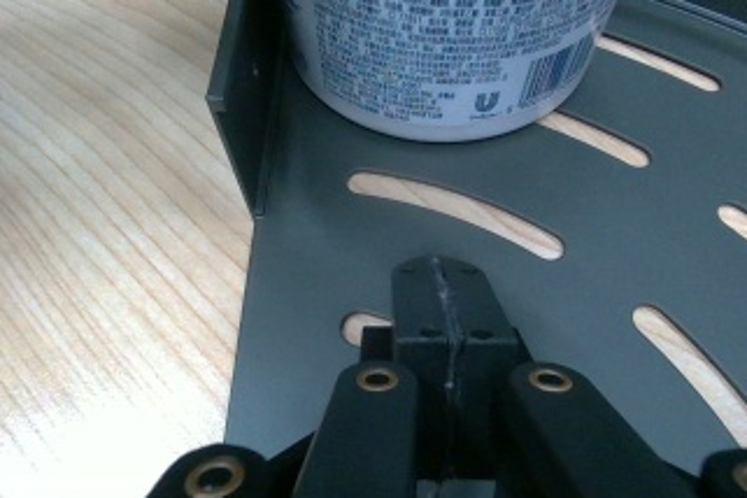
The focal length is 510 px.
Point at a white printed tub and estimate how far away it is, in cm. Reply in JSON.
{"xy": [450, 70], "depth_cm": 11.4}
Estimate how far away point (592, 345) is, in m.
0.110
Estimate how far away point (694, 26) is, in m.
0.159
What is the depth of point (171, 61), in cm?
15.8
